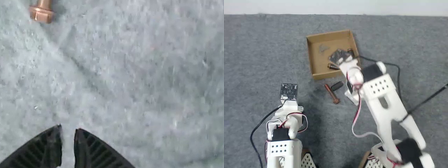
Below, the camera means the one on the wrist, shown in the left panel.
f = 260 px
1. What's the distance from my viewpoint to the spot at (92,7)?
0.199 m
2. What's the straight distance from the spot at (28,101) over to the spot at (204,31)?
0.149 m
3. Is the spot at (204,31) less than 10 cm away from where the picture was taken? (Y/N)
N
